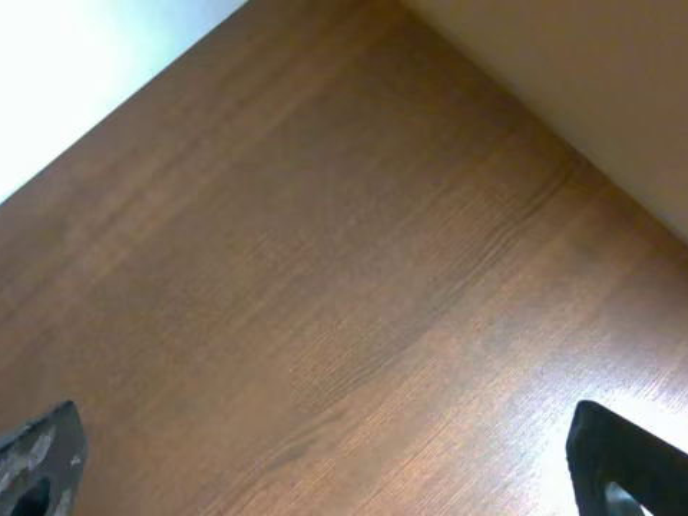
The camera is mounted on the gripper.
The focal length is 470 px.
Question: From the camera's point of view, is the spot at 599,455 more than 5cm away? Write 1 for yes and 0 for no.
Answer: 1

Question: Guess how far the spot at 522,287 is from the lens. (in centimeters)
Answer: 48.0cm

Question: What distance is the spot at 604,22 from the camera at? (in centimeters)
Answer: 38.1cm

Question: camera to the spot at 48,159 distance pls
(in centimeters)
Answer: 50.9cm

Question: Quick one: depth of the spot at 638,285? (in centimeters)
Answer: 48.0cm

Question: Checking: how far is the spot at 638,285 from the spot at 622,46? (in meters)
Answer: 0.235m

